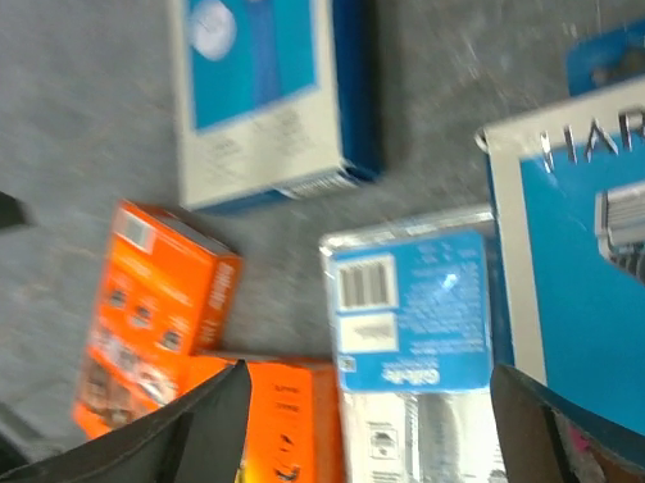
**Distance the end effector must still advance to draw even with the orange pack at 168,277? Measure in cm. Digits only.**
13.6

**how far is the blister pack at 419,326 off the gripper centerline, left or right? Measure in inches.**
right 0.9

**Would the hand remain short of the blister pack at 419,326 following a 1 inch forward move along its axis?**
Yes.

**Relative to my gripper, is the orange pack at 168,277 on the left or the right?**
left

